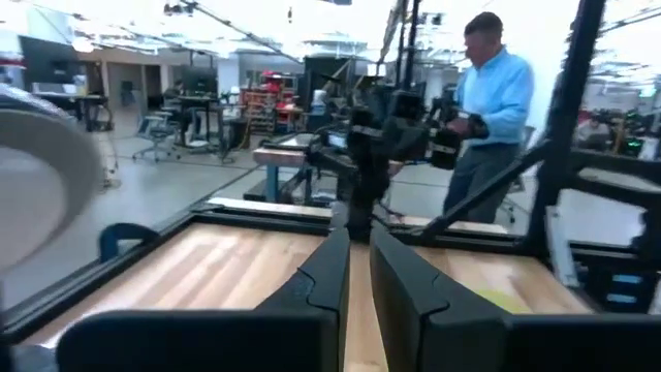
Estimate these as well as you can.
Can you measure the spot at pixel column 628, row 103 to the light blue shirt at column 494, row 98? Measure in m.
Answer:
3.11 metres.
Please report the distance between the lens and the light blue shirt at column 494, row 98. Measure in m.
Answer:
1.67 metres.
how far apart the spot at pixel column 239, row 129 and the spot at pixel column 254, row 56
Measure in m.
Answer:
1.09 metres.
